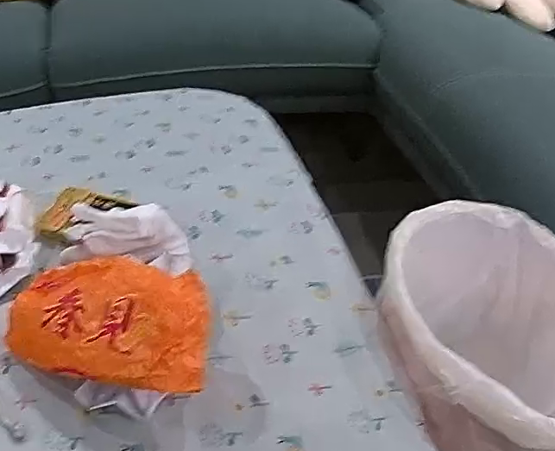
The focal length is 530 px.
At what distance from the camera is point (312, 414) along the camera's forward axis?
32.0 cm

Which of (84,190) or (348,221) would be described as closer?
(84,190)

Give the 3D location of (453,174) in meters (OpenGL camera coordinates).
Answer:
(0.303, 0.095, -0.875)

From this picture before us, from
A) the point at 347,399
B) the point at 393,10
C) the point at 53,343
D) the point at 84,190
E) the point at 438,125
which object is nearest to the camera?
the point at 53,343

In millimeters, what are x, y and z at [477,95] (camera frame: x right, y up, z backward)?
(357, 235, -870)

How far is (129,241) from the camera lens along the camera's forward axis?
1.129ft

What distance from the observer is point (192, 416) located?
0.307 metres

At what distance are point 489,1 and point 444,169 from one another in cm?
71.5

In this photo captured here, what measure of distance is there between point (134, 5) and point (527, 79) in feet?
2.574

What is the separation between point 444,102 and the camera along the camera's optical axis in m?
0.907

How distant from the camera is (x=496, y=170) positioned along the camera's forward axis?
779mm

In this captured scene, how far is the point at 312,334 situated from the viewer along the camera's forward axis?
370 mm

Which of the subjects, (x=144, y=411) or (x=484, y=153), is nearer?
(x=144, y=411)

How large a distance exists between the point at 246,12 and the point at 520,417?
0.936 meters

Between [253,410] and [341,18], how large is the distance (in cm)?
97.0

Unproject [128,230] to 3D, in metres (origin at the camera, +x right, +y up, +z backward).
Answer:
(-0.096, -0.002, -0.336)

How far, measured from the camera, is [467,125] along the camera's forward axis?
85.0 cm

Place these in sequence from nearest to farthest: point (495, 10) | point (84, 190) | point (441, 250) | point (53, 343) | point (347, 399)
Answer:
point (53, 343) → point (347, 399) → point (84, 190) → point (441, 250) → point (495, 10)

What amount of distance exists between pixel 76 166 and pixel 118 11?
2.072ft

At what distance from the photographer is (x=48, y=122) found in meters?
0.555

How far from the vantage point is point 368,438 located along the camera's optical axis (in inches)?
12.31

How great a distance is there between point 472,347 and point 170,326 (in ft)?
1.279
